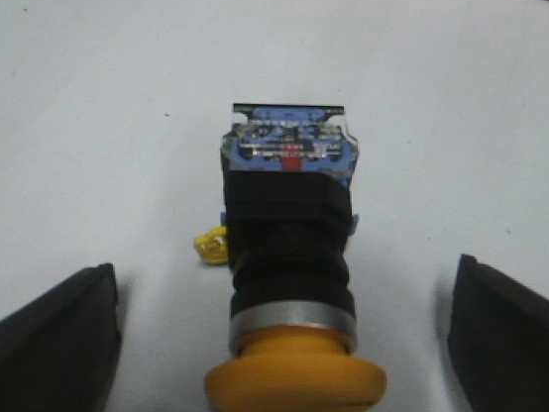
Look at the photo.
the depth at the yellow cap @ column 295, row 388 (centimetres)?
I'd say 9.5 cm.
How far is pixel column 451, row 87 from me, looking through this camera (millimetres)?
Roughly 183 mm.
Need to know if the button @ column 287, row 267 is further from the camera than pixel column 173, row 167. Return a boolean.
false
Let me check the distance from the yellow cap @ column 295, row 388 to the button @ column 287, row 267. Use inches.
~1.0 in
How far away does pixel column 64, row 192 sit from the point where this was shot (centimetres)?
It's 15.3 cm away.
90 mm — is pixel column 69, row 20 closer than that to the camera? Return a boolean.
false
